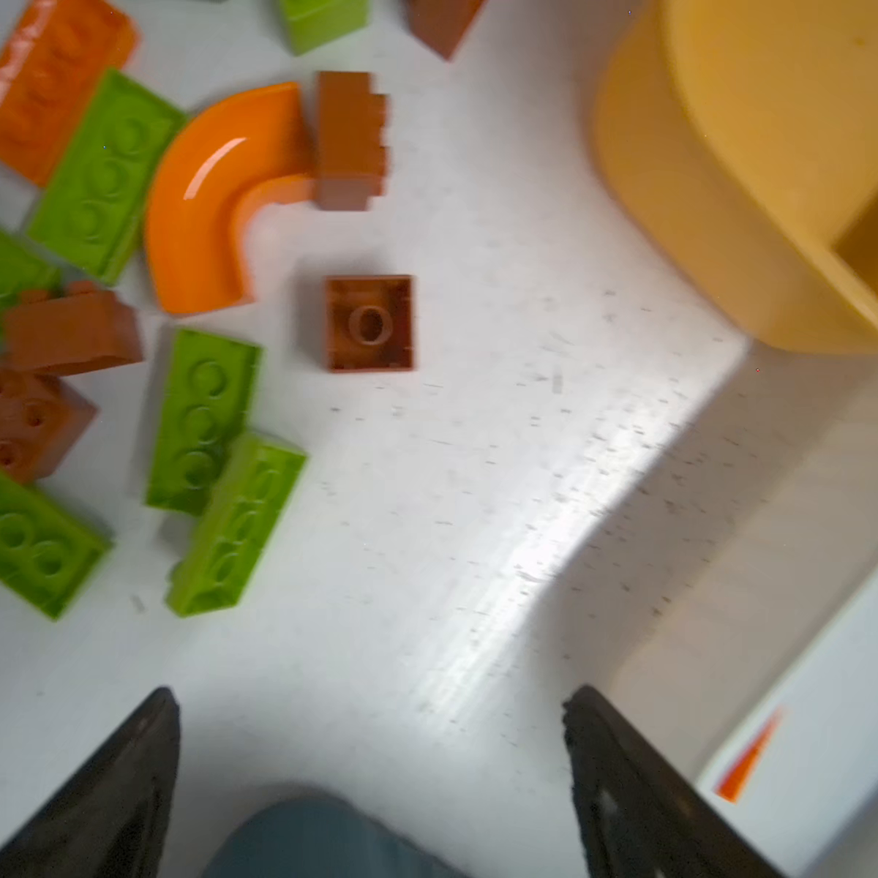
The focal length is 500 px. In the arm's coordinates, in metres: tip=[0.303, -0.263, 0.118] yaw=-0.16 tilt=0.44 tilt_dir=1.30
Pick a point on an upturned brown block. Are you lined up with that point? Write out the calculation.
Upturned brown block: at (369, 323)
Going straight down, the gripper lands at: (352, 554)
Error right in the picture ≈ 0.006 m
Error up in the picture ≈ 0.084 m
Picture right, in the arm's axes = (cos(yaw), sin(yaw)) = (cos(-0.16), sin(-0.16)) = (0.987, -0.159)
Picture up, in the arm's axes = (-sin(yaw), cos(yaw)) = (0.159, 0.987)
Move = error right × picture right + error up × picture up = 0.006 × (0.987, -0.159) + 0.084 × (0.159, 0.987) = (0.019, 0.082) m
New position = tip + move = (0.303, -0.263) + (0.019, 0.082) = (0.322, -0.181) m
Length of the move = √(0.019² + 0.082²) = 0.084 m
Lined up (within 0.02 m)? 0.084 ≥ 0.02, so no
